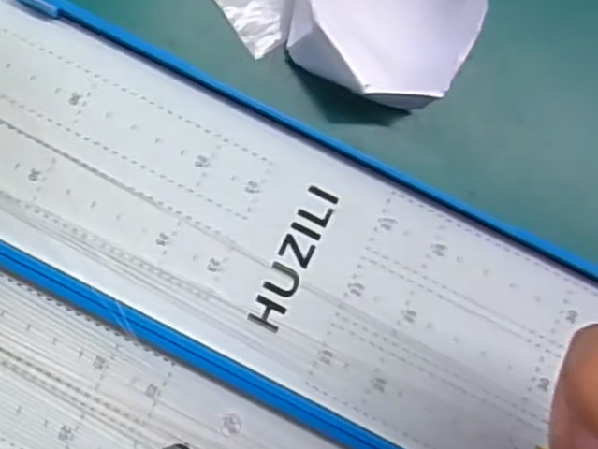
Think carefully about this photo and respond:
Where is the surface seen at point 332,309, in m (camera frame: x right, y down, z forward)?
(0.010, 0.029, 0.251)

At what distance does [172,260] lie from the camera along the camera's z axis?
0.238 m

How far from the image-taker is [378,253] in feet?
0.835

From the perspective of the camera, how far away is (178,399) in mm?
238

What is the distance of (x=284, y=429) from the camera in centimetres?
24.5

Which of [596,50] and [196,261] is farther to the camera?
[596,50]

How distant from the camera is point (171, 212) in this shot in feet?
0.782

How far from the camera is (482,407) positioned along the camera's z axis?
257mm

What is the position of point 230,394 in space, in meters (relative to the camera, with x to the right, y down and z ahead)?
(-0.025, 0.057, 0.241)

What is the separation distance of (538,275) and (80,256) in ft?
0.526

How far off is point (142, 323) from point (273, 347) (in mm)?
46

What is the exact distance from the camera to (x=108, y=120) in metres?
0.234

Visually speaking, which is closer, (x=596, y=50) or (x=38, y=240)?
(x=38, y=240)

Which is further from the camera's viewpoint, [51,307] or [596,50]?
[596,50]

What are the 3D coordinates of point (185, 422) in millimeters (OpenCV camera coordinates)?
(-40, 66, 238)

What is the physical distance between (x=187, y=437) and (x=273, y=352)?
4.1 centimetres

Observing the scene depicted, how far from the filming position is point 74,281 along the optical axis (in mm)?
230

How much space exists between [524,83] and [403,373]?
0.115 meters

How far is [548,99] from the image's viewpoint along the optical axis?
10.68 inches

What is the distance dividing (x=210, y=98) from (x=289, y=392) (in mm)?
105
